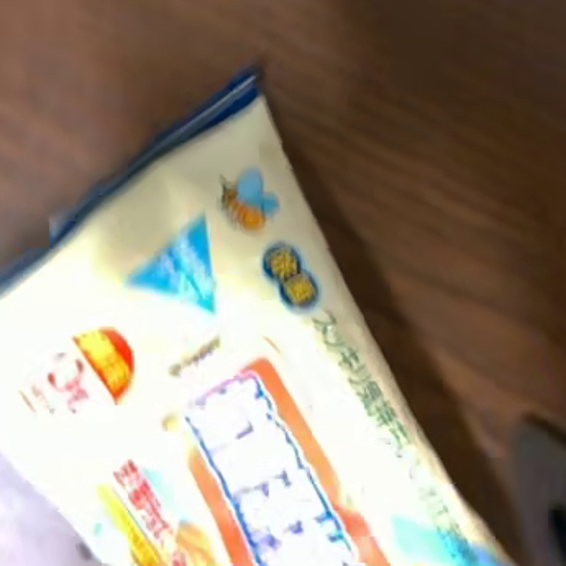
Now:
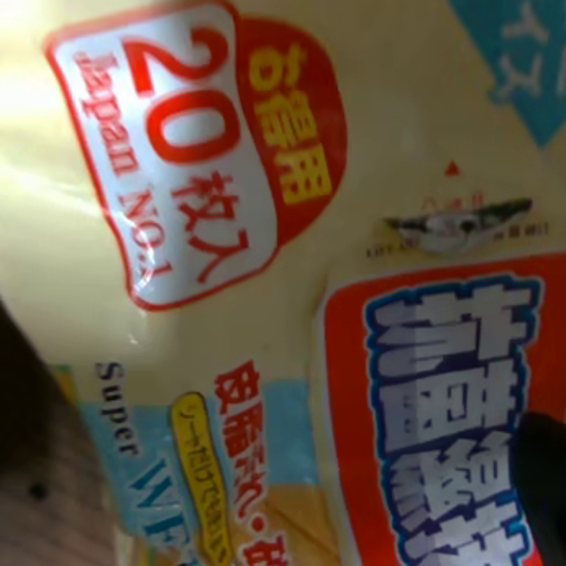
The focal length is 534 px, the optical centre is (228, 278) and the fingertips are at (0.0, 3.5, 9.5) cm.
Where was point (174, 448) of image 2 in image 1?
[105, 512]
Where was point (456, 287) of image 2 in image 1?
[217, 388]
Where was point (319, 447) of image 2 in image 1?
[192, 499]
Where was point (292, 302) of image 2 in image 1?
[144, 432]
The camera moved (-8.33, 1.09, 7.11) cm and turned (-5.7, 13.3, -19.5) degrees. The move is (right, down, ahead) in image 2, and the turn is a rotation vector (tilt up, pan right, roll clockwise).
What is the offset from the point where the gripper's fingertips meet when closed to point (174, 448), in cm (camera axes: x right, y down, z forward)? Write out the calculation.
In image 1: (105, 512)
Lens distortion: small
Without the rotation = (105, 512) rotated by (5.7, -13.3, 19.5) degrees = (-96, 393)
Shift in x = -96 - 174 = -270 px
Pixels from centre = -96 - 228 = -324 px
Depth = (focal length * move right - pixels from centre * move ahead) / shift = (534 * (-8.33) - (-324) * 7.11) / (-270) = (-4448.22 - (-2303.64)) / (-270) = -2144.58 / (-270) = 7.9 cm
Right of the camera = (x - centre x) * depth / focal length = (174 - 228) * 7.9 / 534 = -0.8 cm
Down from the camera = (y - centre y) * depth / focal length = (448 - 278) * 7.9 / 534 = 2.5 cm
Offset = (right, down, depth) - fingertips = (-0.8, 2.5, 7.9) - (0.0, 3.5, 9.5) = (-0.8, -1.0, -1.6) cm
Between the fingers? maybe
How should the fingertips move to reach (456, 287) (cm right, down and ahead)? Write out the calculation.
In image 1: (217, 388)
Lens distortion: small
Without the rotation = (217, 388) rotated by (5.7, -13.3, 19.5) degrees = (65, 306)
Shift in x = 65 - 456 = -391 px
Pixels from centre = 65 - 228 = -163 px
Depth = (focal length * move right - pixels from centre * move ahead) / shift = (534 * (-8.33) - (-163) * 7.11) / (-391) = (-4448.22 - (-1158.93)) / (-391) = -3289.29 / (-391) = 8.4 cm
Right of the camera = (x - centre x) * depth / focal length = (456 - 228) * 8.4 / 534 = 3.6 cm
Down from the camera = (y - centre y) * depth / focal length = (287 - 278) * 8.4 / 534 = 0.1 cm
Offset = (right, down, depth) - fingertips = (3.6, 0.1, 8.4) - (0.0, 3.5, 9.5) = (3.6, -3.4, -1.1) cm
Between the fingers? no
